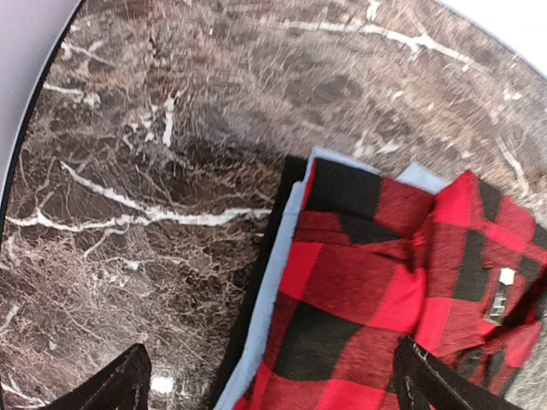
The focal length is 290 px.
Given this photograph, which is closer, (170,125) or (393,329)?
(393,329)

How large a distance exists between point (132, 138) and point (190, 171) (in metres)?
0.053

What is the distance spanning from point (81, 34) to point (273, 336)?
290 mm

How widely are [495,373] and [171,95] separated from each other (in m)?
0.315

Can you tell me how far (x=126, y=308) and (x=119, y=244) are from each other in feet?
0.154

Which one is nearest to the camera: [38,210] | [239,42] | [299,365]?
[299,365]

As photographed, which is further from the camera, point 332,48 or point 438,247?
point 332,48

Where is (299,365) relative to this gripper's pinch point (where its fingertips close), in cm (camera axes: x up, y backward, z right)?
(-2.1, -3.1, 1.3)

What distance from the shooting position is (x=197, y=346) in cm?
19.1

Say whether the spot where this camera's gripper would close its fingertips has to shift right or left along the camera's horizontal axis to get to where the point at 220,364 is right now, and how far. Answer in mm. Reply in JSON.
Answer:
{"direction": "left", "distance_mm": 36}

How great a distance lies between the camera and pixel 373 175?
15.2cm

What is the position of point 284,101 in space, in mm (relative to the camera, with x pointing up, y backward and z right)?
(82, -218, 14)

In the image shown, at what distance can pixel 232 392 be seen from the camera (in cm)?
14.8

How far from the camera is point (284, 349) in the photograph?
12.3 centimetres

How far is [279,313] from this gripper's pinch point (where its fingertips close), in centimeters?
4.0

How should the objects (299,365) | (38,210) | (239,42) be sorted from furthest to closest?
(239,42), (38,210), (299,365)

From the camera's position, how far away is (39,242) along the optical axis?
0.181 m

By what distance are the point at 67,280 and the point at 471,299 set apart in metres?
0.272

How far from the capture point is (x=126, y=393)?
7.4cm

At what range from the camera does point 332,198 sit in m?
0.149

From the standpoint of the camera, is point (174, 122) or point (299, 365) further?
point (174, 122)

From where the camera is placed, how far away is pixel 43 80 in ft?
0.631

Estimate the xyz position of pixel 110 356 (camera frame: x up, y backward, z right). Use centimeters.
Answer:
(-11.4, -18.0, -11.8)

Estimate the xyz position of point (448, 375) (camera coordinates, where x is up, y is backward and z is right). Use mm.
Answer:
(-47, -61, 51)

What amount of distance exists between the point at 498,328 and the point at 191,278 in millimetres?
217

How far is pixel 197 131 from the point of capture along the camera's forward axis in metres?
0.207

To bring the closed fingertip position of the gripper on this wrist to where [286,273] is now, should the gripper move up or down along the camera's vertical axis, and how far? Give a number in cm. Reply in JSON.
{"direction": "up", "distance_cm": 2.2}
